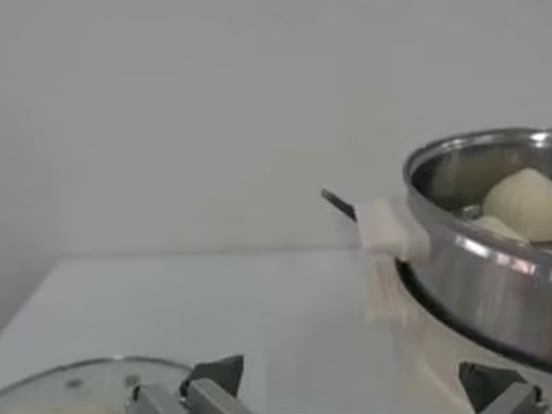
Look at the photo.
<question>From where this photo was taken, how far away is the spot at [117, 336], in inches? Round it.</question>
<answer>Roughly 23 in from the viewpoint.</answer>
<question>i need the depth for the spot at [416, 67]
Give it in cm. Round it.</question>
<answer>Its depth is about 65 cm.</answer>
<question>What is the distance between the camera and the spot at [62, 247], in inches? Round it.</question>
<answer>Its depth is about 30 in.</answer>
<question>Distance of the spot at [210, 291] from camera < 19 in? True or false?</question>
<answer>false</answer>
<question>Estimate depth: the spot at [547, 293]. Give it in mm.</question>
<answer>Maybe 258 mm.</answer>
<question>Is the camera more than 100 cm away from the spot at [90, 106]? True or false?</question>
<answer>false</answer>
